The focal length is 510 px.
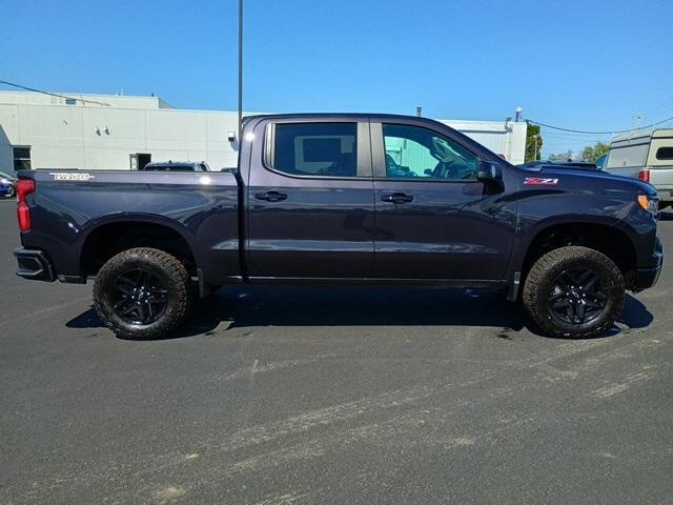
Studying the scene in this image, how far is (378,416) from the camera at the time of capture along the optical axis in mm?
3256

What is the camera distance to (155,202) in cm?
446

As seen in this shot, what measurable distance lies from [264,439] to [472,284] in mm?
2491

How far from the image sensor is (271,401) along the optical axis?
3.47 m

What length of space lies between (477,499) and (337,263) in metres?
2.47

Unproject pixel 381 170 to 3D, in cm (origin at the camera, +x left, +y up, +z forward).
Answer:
(-39, 72, 450)

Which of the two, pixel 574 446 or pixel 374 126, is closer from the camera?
pixel 574 446

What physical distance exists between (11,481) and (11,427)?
25.3 inches

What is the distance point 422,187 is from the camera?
446cm

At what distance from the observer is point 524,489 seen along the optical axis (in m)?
2.52

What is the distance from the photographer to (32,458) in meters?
2.79

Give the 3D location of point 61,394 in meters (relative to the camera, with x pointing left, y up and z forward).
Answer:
(1.92, -0.99, 3.58)

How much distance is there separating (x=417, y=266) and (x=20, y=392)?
3.22m

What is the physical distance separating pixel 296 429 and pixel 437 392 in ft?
3.54

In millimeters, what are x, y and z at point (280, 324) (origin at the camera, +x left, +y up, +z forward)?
(566, -725, 5152)

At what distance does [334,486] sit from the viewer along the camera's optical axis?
2.54 meters

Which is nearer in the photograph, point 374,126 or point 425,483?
point 425,483

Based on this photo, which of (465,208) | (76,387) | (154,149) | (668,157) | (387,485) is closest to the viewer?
(387,485)

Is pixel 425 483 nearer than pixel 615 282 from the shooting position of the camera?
Yes

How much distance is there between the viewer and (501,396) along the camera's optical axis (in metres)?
3.54

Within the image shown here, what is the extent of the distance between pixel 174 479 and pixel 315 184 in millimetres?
2630

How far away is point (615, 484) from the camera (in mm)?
2566

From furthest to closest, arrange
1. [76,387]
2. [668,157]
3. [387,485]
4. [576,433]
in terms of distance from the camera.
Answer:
[668,157] > [76,387] > [576,433] > [387,485]
